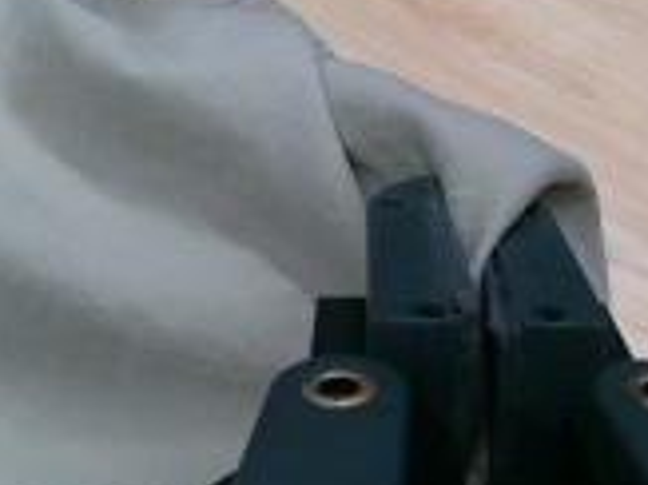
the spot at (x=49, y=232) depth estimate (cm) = 12.2
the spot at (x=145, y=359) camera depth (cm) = 11.8
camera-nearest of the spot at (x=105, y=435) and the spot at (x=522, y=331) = spot at (x=522, y=331)
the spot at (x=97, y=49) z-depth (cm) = 12.9
